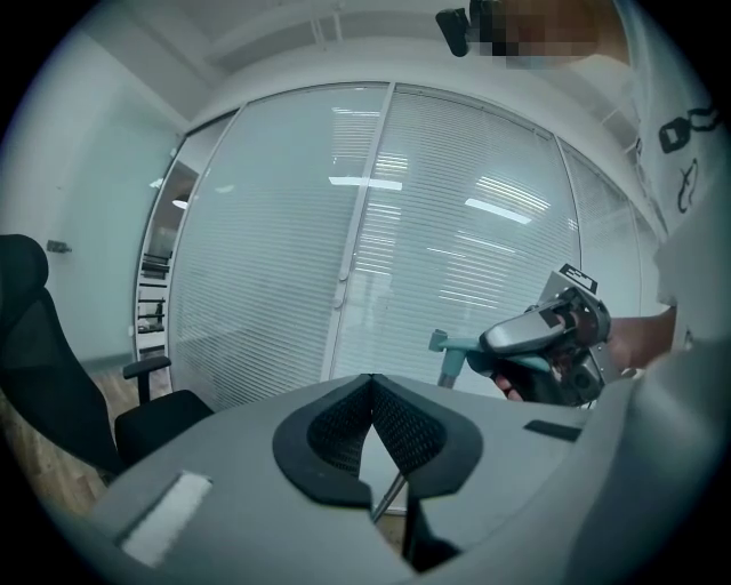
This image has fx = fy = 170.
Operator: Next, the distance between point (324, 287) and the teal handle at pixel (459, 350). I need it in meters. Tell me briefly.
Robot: Best guess: 0.54 m.
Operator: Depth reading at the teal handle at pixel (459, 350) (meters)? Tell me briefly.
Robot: Somewhere near 0.16 m.
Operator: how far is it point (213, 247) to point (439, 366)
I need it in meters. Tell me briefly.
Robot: Roughly 1.17 m in a straight line.
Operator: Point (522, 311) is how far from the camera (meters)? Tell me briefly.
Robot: It's about 0.55 m away.
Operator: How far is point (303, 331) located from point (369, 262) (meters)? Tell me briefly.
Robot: 0.37 m
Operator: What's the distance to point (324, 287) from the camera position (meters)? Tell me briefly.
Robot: Depth: 0.63 m.
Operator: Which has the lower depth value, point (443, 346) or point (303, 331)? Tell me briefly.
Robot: It's point (443, 346).
